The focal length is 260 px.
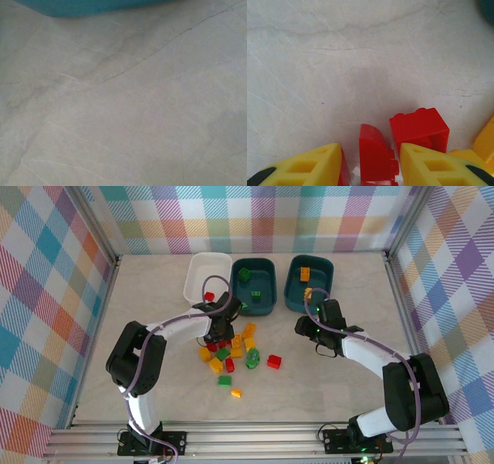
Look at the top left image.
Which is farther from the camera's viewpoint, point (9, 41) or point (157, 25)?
point (9, 41)

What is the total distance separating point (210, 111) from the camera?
141 mm

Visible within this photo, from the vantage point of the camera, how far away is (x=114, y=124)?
16.0 cm

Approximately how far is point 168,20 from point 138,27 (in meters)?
0.018

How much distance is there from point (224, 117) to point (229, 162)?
23 millimetres

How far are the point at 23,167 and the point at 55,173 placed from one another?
0.095 feet

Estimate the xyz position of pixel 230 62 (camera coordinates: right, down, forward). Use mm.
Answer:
(56, -16, 141)

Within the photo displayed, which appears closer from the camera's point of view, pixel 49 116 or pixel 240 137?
pixel 240 137

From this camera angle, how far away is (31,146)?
7.13 inches

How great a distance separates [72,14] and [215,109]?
3.99 inches

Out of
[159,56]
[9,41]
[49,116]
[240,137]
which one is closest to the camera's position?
[240,137]

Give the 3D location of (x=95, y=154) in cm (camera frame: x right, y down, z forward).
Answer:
(-1.8, 3.9, 16.2)

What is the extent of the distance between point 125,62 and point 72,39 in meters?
0.044

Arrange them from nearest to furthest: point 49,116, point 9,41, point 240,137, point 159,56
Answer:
point 240,137 → point 159,56 → point 49,116 → point 9,41

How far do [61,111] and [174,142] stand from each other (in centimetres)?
7.8

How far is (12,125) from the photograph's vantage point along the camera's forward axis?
19.0cm

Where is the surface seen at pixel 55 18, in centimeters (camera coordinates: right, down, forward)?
(-4.9, -5.3, 18.8)

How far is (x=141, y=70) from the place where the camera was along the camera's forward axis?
0.159 metres

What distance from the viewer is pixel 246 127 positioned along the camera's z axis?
0.133 meters

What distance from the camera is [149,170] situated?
14.8 centimetres

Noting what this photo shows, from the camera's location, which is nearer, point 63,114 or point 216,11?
point 216,11

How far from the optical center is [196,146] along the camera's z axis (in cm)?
14.1

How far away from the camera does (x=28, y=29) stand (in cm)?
19.7
